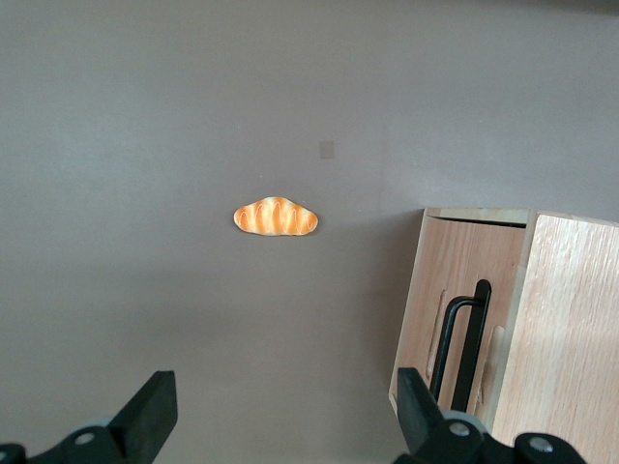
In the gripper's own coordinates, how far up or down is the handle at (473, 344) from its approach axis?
down: 93 mm
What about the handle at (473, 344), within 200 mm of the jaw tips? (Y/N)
N
